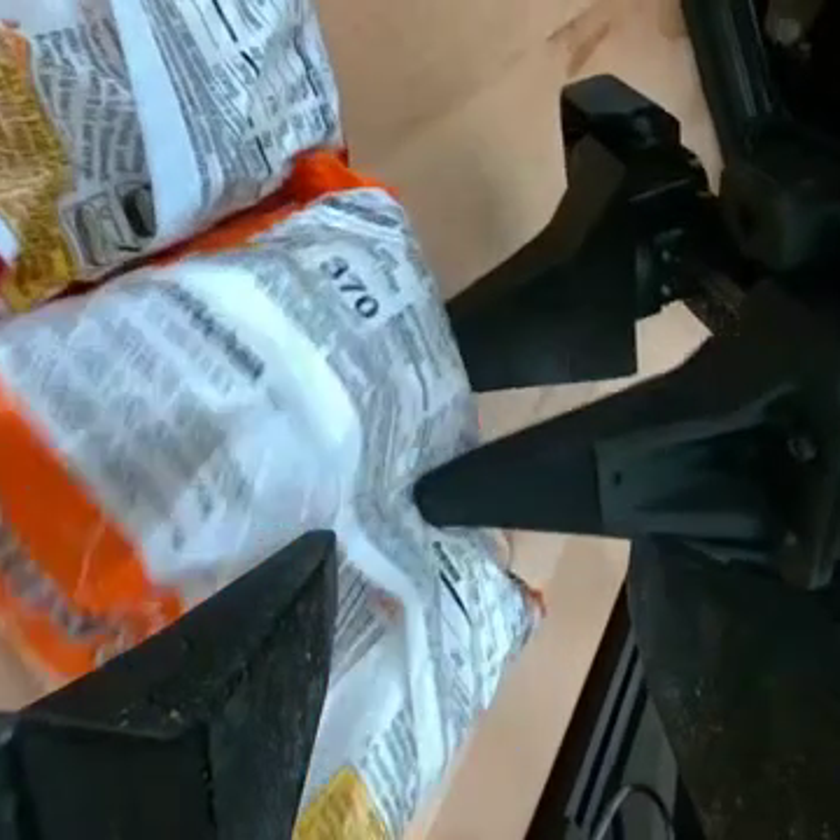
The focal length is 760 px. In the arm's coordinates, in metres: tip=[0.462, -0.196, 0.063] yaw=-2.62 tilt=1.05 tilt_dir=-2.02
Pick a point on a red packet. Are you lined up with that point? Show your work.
Red packet: pixel (8, 141)
Going straight down, the gripper lands at: (191, 558)
Gap right in the image ~ -0.054 m
Gap up in the image ~ 0.053 m
Image right, in the arm's axes = (cos(yaw), sin(yaw)) = (cos(-2.62), sin(-2.62)) = (-0.867, -0.498)
Image up, in the arm's axes = (-sin(yaw), cos(yaw)) = (0.498, -0.867)
Move = gap right * image right + gap up * image up = -0.054 * (-0.867, -0.498) + 0.053 * (0.498, -0.867) = (0.073, -0.019) m
New position = tip + move = (0.462, -0.196) + (0.073, -0.019) = (0.535, -0.215) m
Distance to move = sqrt(0.073**2 + (-0.019)**2) = 0.075 m
Lined up (within 0.02 m)? 0.075 >= 0.02, so no
